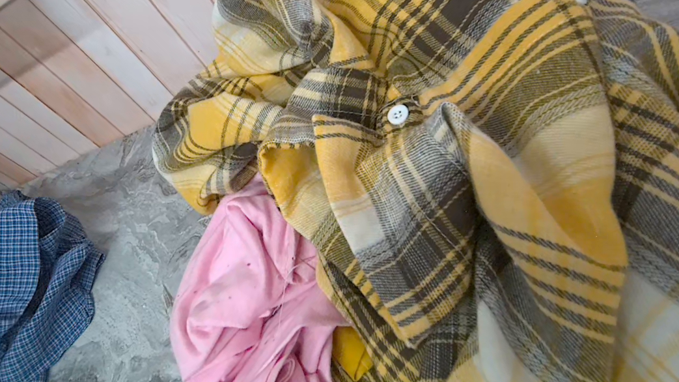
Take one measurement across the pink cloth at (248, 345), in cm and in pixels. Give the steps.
True span ≈ 11.3 cm
Opposite edges: (173, 348), (331, 342)
Apparent span = sqrt((331 - 173)^2 + (348 - 342)^2) = 158 px
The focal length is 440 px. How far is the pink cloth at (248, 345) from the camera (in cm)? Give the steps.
Depth = focal length * true span / apparent span = 440 * 11.3 / 158 = 31.5 cm
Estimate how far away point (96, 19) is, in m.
0.57
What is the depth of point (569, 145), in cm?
19.1
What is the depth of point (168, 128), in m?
0.39
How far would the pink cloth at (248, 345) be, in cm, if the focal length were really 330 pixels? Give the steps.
Depth = focal length * true span / apparent span = 330 * 11.3 / 158 = 23.6 cm
